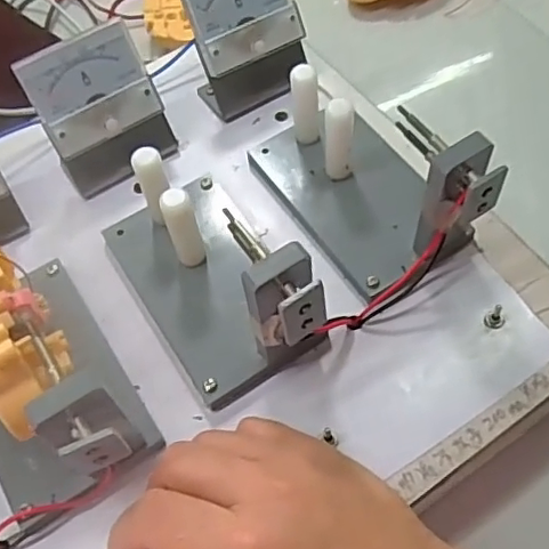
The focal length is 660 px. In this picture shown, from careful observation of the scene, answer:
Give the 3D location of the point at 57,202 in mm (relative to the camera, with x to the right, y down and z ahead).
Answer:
(-128, -42, 386)

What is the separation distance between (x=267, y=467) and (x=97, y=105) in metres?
0.218

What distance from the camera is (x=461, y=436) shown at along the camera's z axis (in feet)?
0.983

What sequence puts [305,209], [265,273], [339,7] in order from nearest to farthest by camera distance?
[265,273], [305,209], [339,7]

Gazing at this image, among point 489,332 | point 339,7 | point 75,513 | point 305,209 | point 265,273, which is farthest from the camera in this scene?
point 339,7

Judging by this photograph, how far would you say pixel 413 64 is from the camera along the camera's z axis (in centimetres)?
51.9

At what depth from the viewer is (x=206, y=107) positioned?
1.358 ft

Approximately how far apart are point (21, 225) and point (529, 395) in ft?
0.915

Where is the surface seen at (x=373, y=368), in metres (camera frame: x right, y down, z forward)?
(0.048, 0.045, 0.320)

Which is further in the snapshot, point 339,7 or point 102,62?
point 339,7

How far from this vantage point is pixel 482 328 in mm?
323

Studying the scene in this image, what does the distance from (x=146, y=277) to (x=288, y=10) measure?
179 mm

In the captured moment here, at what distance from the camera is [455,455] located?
0.968ft

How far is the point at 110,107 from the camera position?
0.361 metres

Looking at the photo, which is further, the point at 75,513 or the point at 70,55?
the point at 70,55

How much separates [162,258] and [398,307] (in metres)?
0.126

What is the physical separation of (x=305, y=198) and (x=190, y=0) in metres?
0.127

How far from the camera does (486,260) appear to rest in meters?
0.343

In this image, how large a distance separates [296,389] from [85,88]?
197mm

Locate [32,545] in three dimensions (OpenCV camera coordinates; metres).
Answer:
(-0.104, 0.116, 0.288)

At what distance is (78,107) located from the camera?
356 mm

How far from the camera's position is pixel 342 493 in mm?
259

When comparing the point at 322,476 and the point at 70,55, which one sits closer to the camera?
the point at 322,476
